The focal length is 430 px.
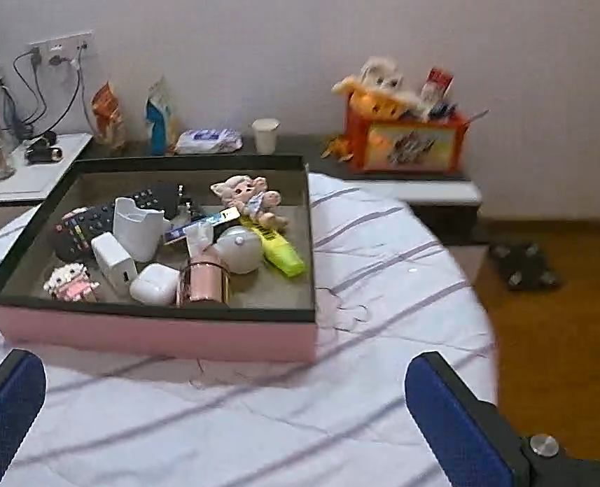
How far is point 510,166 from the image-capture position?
1.478m

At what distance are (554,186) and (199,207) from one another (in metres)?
1.582

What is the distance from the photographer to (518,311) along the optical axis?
52.19 inches

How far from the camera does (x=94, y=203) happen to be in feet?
1.616

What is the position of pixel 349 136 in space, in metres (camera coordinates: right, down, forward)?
(0.151, -0.314, 1.248)

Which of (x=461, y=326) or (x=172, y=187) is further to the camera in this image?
(x=172, y=187)

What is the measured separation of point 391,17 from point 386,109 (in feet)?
1.109

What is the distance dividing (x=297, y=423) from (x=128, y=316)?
147mm

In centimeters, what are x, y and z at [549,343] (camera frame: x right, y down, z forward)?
(82.6, 32.1, 121.4)

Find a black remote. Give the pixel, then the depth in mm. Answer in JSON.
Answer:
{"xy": [80, 234], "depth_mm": 390}

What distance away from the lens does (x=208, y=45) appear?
3.827 ft

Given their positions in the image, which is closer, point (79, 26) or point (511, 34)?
point (79, 26)

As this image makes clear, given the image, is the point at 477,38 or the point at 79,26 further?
the point at 477,38

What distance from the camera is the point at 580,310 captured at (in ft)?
4.365

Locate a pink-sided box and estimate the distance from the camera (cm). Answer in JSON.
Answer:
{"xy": [154, 334], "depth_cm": 31.2}

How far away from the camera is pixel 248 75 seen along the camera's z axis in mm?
1234

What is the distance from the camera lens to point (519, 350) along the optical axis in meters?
1.198

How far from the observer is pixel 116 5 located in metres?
1.056

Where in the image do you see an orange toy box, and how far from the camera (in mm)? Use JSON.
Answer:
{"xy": [402, 135], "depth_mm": 1125}

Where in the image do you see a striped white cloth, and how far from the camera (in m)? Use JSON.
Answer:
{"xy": [217, 474], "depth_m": 0.254}

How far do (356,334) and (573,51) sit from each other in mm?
1459
